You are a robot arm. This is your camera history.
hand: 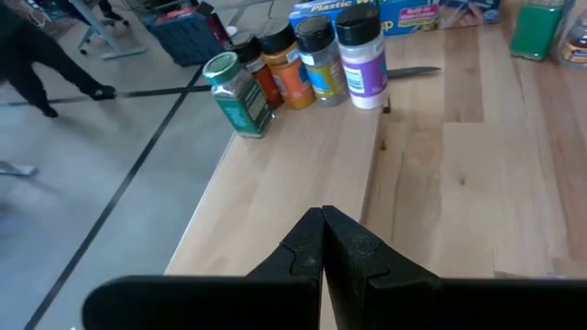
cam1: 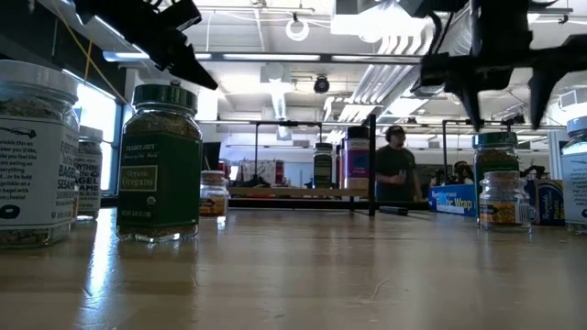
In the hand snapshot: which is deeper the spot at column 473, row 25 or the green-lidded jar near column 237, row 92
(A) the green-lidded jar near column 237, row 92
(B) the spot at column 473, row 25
B
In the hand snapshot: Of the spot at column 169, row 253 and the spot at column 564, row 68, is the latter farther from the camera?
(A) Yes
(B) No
B
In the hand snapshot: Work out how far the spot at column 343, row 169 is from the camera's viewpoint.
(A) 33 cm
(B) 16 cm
A
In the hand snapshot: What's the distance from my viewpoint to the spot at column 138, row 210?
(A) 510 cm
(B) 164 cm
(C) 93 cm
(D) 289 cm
B
